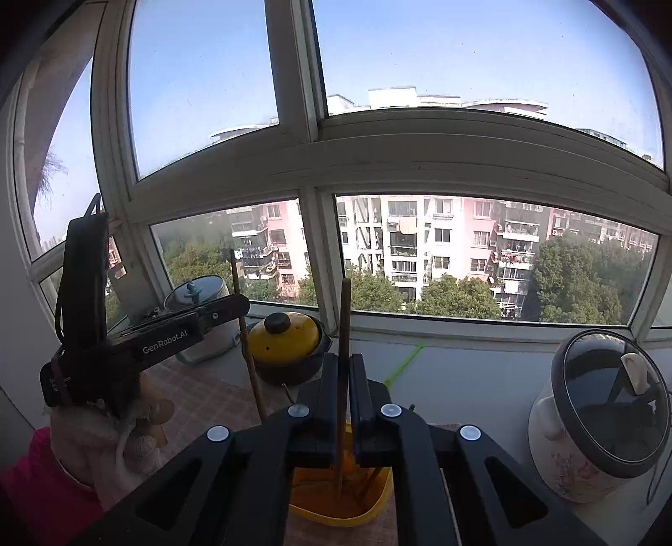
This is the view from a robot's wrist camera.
Checking: how far is the point at (122, 258) from my camera right now? Reply in plain English.
Depth: 67.9cm.

Answer this for the image: the point at (554, 351) closer to the camera than the point at (134, 426)? Return a boolean.
false

Now find how far the point at (452, 269) is from the point at (122, 258). Reply in plain English.
About 102.4cm apart.

